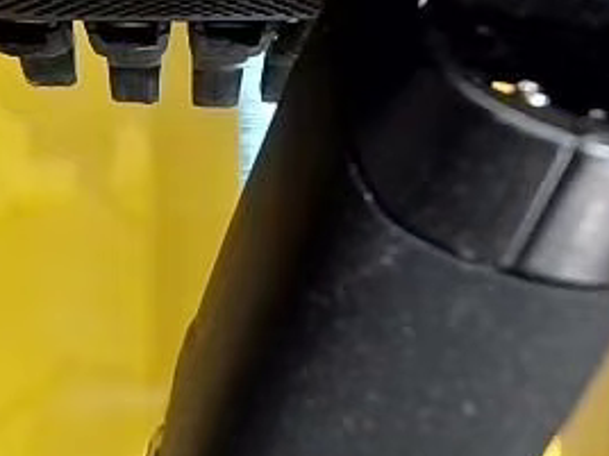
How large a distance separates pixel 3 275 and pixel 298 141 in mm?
497

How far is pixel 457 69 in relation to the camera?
6.2cm

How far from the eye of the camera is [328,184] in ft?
0.23

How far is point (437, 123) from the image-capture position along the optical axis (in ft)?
0.21

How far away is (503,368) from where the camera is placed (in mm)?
74

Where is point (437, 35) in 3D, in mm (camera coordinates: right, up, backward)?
(12, 17, -63)

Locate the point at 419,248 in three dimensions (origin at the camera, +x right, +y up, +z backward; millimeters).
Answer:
(11, -2, -68)

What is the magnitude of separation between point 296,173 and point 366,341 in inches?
0.73

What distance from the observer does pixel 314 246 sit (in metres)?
0.07

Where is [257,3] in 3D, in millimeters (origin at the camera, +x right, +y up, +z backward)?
(-6, 29, -86)

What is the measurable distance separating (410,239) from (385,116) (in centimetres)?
1.2

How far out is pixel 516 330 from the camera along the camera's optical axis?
0.234 feet

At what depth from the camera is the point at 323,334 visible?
7.5 cm

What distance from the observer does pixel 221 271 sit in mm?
88

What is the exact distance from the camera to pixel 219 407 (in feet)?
0.28
